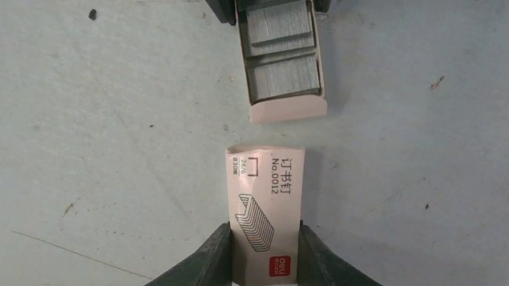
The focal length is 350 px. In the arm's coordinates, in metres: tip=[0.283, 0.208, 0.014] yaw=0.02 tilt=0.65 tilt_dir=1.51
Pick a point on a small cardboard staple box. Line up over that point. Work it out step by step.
Small cardboard staple box: at (265, 167)
Spot straight below the gripper: (263, 230)
Offset right in the image ≈ 0.000 m
Offset up in the image ≈ 0.031 m
Image right, in the arm's axes = (cos(yaw), sin(yaw)) = (cos(0.02), sin(0.02)) = (1.000, 0.020)
Image up, in the arm's axes = (-sin(yaw), cos(yaw)) = (-0.020, 1.000)
Move = offset right × image right + offset up × image up = 0.000 × (1.000, 0.020) + 0.031 × (-0.020, 1.000) = (-0.001, 0.031) m
Goal = tip + move = (0.283, 0.208) + (-0.001, 0.031) = (0.282, 0.239) m
Length of the move = √((-0.001)² + 0.031²) = 0.031 m
Lined up before the move (within 0.02 m)? 0.031 ≥ 0.02, so no
